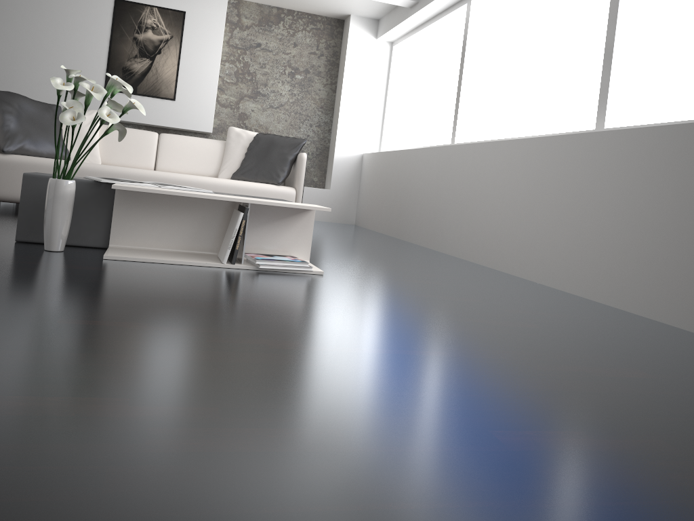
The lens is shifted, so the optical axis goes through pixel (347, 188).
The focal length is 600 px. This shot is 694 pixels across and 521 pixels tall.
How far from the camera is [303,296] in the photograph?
220 cm

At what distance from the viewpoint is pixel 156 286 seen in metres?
2.07

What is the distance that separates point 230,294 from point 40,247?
3.62ft

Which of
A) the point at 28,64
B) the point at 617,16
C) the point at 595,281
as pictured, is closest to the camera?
the point at 595,281

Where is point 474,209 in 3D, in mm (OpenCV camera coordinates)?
(930, 149, 4344)

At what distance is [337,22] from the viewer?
7.40 meters

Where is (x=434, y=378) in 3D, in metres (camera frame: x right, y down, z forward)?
(0.20, 0.44, 1.38)

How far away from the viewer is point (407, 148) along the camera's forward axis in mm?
6383

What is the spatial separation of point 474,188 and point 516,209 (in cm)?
60

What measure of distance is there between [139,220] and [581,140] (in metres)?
2.34

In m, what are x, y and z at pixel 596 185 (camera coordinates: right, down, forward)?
(1.29, -0.02, 3.10)

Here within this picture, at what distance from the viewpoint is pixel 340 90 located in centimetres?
721

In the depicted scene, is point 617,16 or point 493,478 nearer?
point 493,478

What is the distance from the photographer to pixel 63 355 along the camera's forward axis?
48.9 inches

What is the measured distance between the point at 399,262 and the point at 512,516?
289 centimetres

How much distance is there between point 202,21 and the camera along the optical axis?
22.0 feet

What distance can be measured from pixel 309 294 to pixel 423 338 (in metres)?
0.61

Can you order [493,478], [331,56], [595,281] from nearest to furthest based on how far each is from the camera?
1. [493,478]
2. [595,281]
3. [331,56]

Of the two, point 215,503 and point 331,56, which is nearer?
point 215,503

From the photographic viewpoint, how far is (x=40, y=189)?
8.93 ft

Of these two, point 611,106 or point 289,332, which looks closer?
point 289,332

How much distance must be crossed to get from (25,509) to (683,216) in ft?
8.53

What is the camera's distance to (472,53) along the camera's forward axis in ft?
17.4
